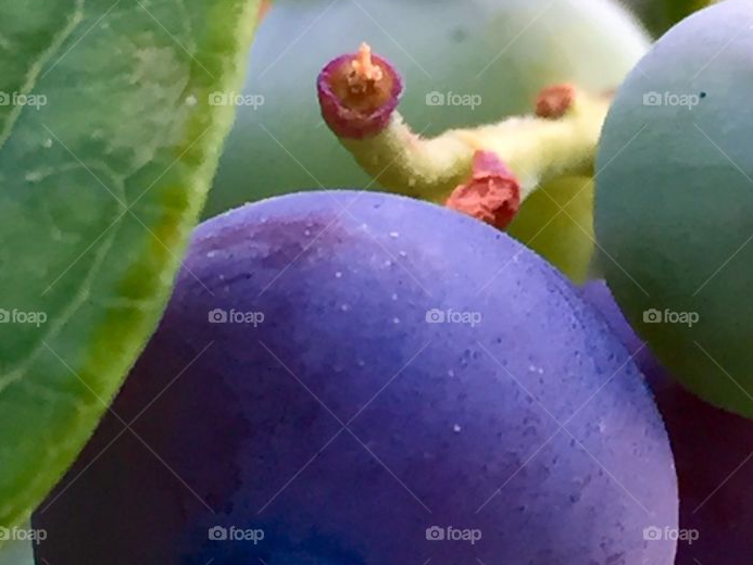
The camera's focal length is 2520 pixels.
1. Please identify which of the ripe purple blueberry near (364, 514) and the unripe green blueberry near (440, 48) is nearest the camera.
The ripe purple blueberry
